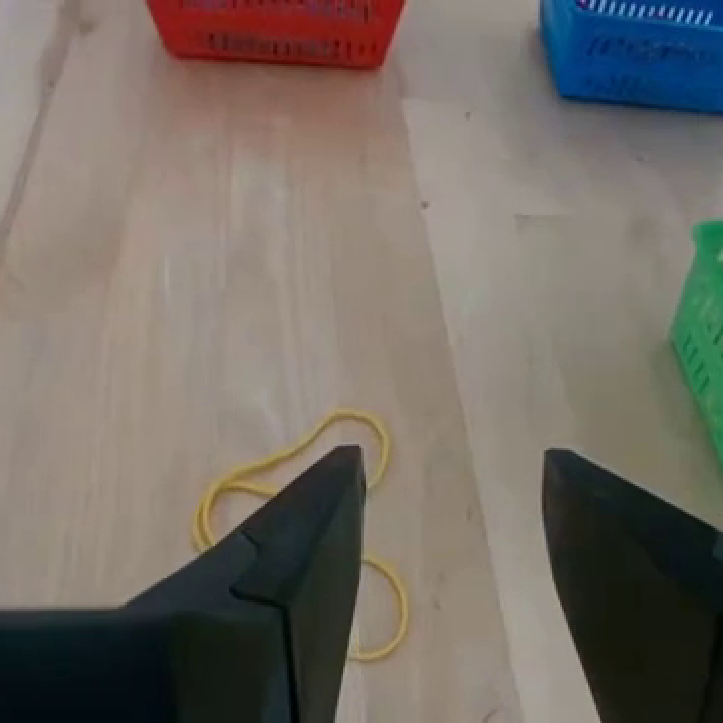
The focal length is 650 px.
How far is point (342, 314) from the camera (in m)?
0.278
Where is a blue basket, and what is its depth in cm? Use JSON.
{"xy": [675, 53], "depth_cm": 36.4}
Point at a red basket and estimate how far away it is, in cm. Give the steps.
Position in the image: (205, 33)
Opposite edges: (159, 34), (392, 34)
Apparent size = 392 - 159 = 233 px
Physical size ≈ 12.8 cm
Distance from the camera = focal length * physical size / apparent size = 650 * 12.8 / 233 = 35.7 cm
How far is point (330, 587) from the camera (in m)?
0.079
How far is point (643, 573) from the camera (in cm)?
7.2
